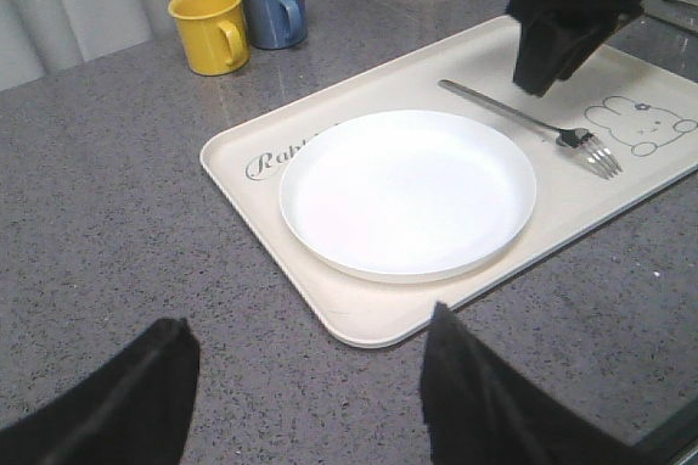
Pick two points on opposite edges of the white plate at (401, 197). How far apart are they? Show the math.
Actual span ≈ 18.1 cm
Edge pixels: (280, 197), (535, 197)
Apparent span = 535 − 280 = 255 px
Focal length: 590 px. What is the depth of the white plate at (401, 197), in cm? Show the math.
Distance from the camera = focal length × actual span ÷ apparent span = 590 × 18.1 ÷ 255 = 41.9 cm
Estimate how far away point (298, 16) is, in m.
0.620
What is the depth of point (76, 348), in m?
0.384
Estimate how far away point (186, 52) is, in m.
0.631
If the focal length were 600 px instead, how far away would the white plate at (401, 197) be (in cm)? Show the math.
Distance from the camera = focal length × actual span ÷ apparent span = 600 × 18.1 ÷ 255 = 42.6 cm
